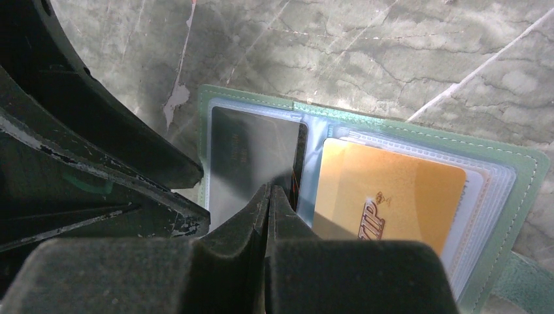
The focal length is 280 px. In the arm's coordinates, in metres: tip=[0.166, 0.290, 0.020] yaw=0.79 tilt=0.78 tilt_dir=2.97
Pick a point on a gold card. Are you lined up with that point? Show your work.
Gold card: at (392, 189)
Spot straight below the gripper: (280, 185)
Error right in the picture ~ 0.059 m
Error up in the picture ~ 0.012 m
Picture right, in the arm's axes = (cos(yaw), sin(yaw)) = (cos(0.79), sin(0.79)) = (0.704, 0.710)
Picture up, in the arm's axes = (-sin(yaw), cos(yaw)) = (-0.710, 0.704)
Move = error right * picture right + error up * picture up = 0.059 * (0.704, 0.710) + 0.012 * (-0.710, 0.704) = (0.033, 0.050) m
Target = tip + move = (0.166, 0.290) + (0.033, 0.050) = (0.199, 0.340) m
Length of the move = sqrt(0.033**2 + 0.050**2) = 0.060 m
Lined up (within 0.02 m)? 0.060 >= 0.02, so no
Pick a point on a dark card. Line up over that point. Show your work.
Dark card: at (251, 157)
Spot straight below the gripper: (280, 185)
Error right in the picture ~ -0.018 m
Error up in the picture ~ 0.014 m
Picture right, in the arm's axes = (cos(yaw), sin(yaw)) = (cos(0.79), sin(0.79)) = (0.704, 0.710)
Picture up, in the arm's axes = (-sin(yaw), cos(yaw)) = (-0.710, 0.704)
Move = error right * picture right + error up * picture up = -0.018 * (0.704, 0.710) + 0.014 * (-0.710, 0.704) = (-0.023, -0.003) m
Target = tip + move = (0.166, 0.290) + (-0.023, -0.003) = (0.143, 0.287) m
Length of the move = sqrt((-0.023)**2 + (-0.003)**2) = 0.023 m
Lined up already (within 0.02 m)? 0.023 >= 0.02, so no
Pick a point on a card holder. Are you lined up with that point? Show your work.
Card holder: at (526, 172)
Spot straight below the gripper: (280, 185)
Error right in the picture ~ 0.104 m
Error up in the picture ~ 0.023 m
Picture right, in the arm's axes = (cos(yaw), sin(yaw)) = (cos(0.79), sin(0.79)) = (0.704, 0.710)
Picture up, in the arm's axes = (-sin(yaw), cos(yaw)) = (-0.710, 0.704)
Move = error right * picture right + error up * picture up = 0.104 * (0.704, 0.710) + 0.023 * (-0.710, 0.704) = (0.057, 0.090) m
Target = tip + move = (0.166, 0.290) + (0.057, 0.090) = (0.223, 0.380) m
Length of the move = sqrt(0.057**2 + 0.090**2) = 0.107 m
Lined up (within 0.02 m)? 0.107 >= 0.02, so no
